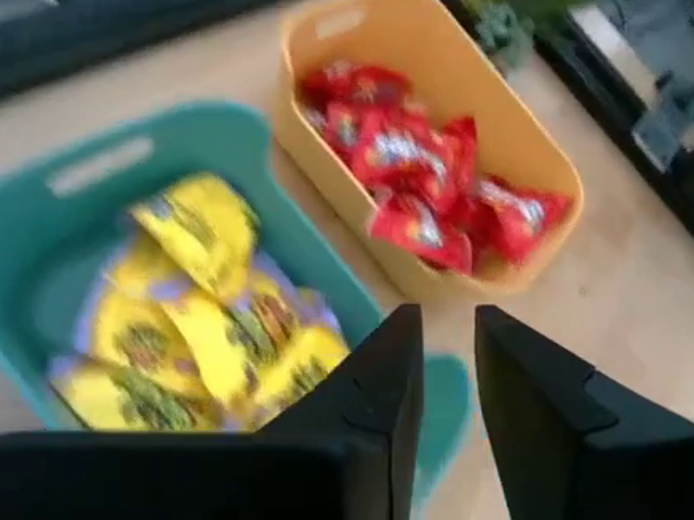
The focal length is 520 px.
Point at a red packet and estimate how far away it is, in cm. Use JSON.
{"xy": [406, 224], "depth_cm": 29.8}
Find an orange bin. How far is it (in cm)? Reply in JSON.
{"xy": [389, 26], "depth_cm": 37.4}
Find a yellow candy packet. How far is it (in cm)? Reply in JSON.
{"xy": [317, 351], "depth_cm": 26.3}
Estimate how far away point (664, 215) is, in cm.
54.4
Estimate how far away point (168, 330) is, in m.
0.230
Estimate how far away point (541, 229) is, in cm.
34.2
